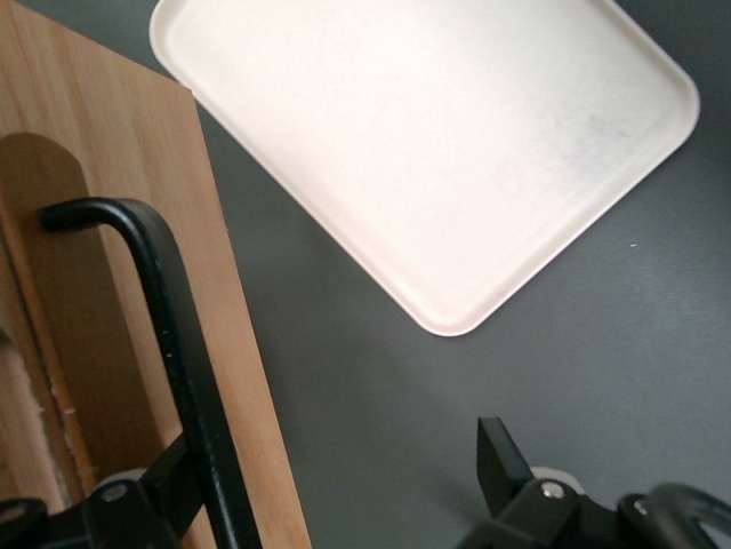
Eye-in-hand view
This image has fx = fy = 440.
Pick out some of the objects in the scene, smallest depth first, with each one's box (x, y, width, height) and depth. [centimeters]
1. wooden box: [0, 0, 310, 549], 13.0 cm
2. white plastic tray: [151, 0, 548, 335], 35.6 cm

